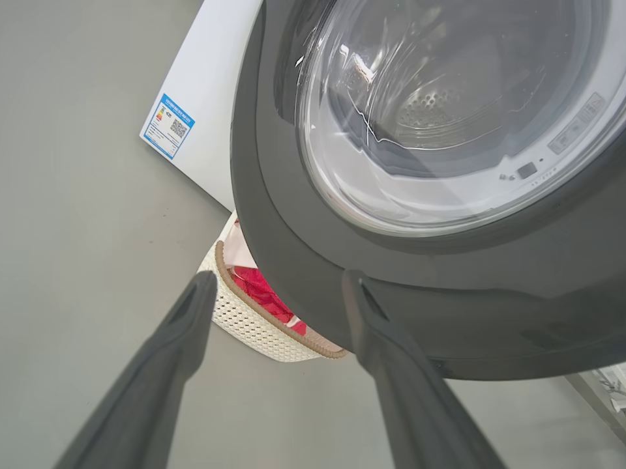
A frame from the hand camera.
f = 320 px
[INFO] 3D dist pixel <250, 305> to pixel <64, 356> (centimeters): 26.3
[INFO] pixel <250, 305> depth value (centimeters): 44.9
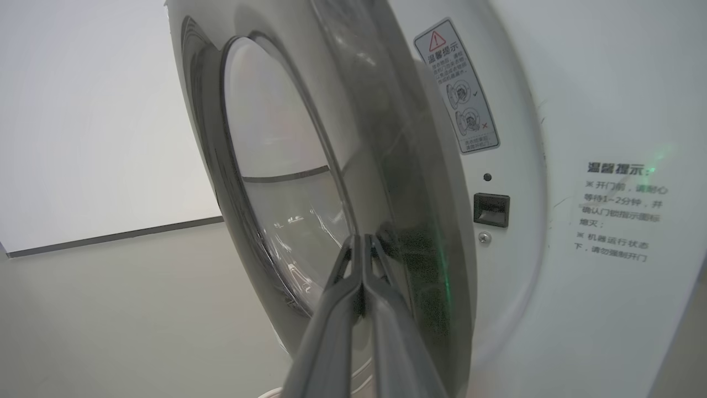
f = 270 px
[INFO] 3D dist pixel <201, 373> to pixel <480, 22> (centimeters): 89.6
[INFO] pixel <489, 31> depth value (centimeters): 15.4
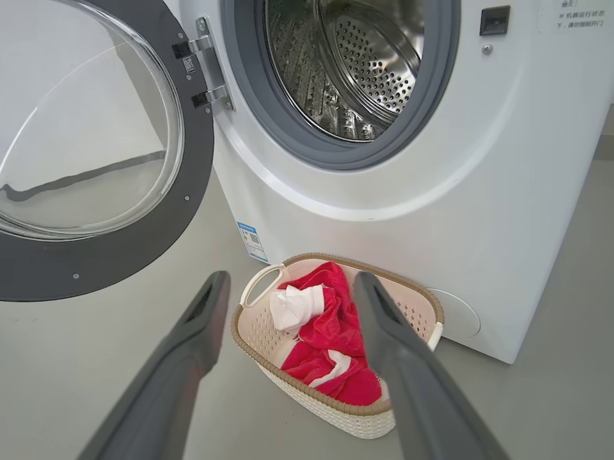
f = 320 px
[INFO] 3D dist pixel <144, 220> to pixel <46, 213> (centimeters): 14.1
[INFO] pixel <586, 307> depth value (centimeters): 57.9
